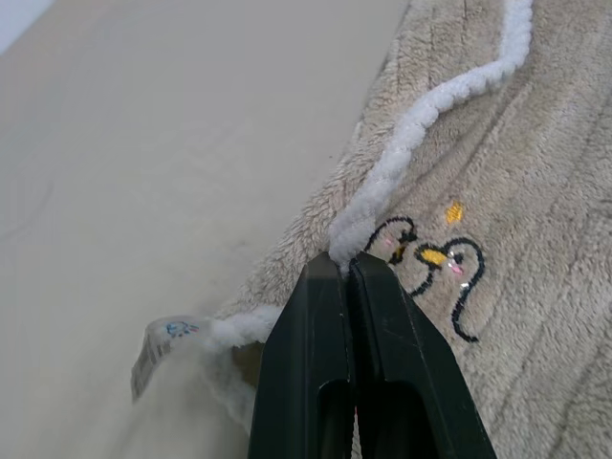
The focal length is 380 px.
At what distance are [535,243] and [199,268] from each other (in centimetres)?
12.2

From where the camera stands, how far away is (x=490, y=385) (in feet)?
0.284

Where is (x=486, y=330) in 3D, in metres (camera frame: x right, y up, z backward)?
(0.045, -0.025, -0.093)

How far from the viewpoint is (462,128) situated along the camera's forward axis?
114 millimetres

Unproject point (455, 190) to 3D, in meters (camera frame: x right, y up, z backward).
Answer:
(0.043, 0.012, -0.109)

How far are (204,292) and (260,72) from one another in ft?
0.450

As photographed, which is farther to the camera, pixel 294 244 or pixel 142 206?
pixel 142 206

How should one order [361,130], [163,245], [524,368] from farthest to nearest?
1. [163,245]
2. [361,130]
3. [524,368]

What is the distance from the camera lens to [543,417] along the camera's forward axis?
3.24 inches

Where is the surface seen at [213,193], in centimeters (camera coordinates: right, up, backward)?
(-4.4, 1.8, -18.1)

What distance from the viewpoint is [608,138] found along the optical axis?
10.5 cm

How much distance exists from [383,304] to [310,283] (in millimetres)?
15

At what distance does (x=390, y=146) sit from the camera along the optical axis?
4.31 inches

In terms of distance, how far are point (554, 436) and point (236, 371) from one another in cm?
7.3

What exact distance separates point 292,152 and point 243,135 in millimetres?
38

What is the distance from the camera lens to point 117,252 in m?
0.187

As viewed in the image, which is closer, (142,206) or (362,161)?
(362,161)

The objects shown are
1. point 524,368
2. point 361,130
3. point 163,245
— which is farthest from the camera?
point 163,245

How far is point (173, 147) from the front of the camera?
214mm

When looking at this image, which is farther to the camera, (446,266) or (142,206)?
(142,206)

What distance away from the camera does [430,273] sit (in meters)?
0.102

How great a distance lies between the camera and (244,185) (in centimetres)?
17.5

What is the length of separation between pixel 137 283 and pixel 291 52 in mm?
151
